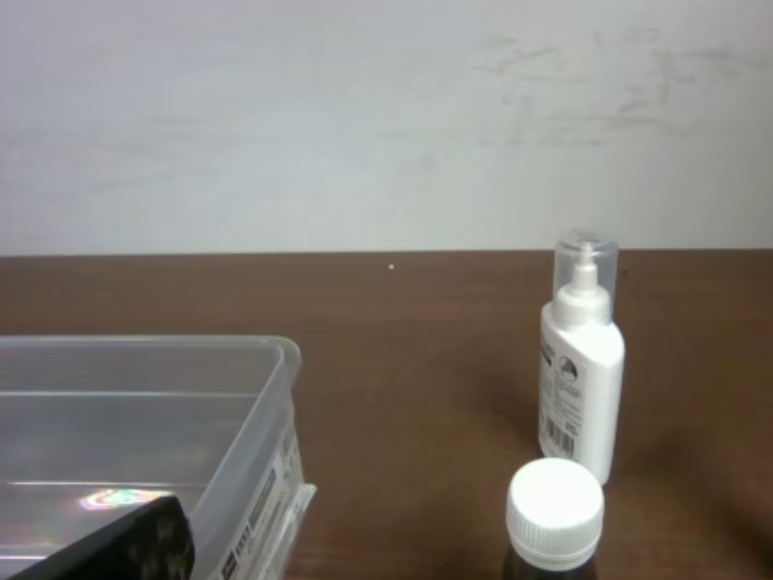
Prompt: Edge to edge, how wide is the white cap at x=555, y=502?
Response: Approximately 28mm

